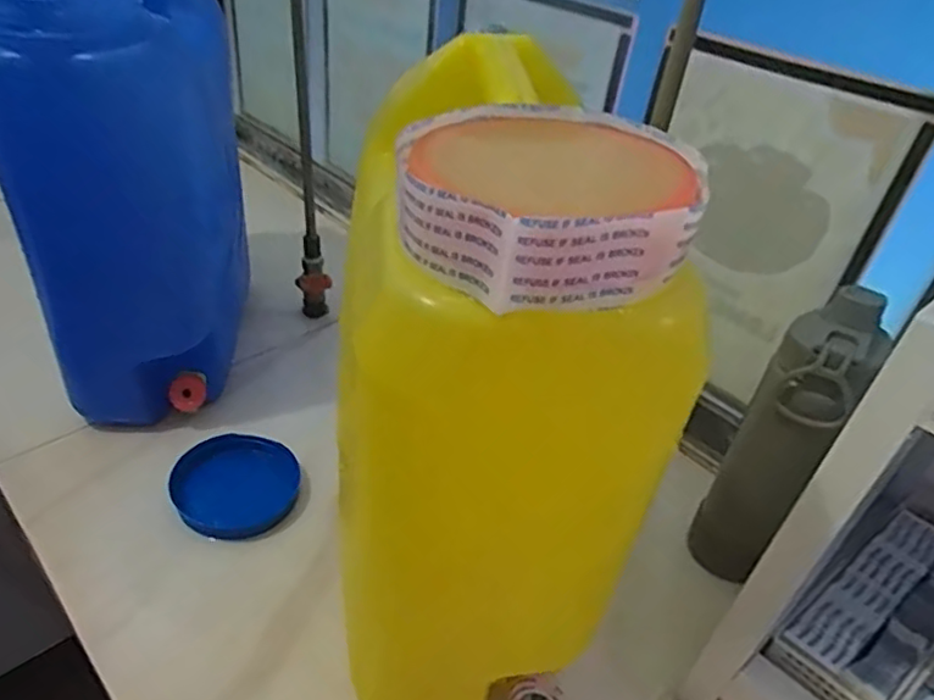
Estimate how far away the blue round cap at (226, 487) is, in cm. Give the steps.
Edge pixels: (167, 486), (302, 486)
Real span ≈ 13.3 cm
Span in pixels = 302 - 167 = 135 px
Focal length ≈ 710 px
Depth = focal length × real span / span in pixels = 710 × 13.3 / 135 = 69.9 cm
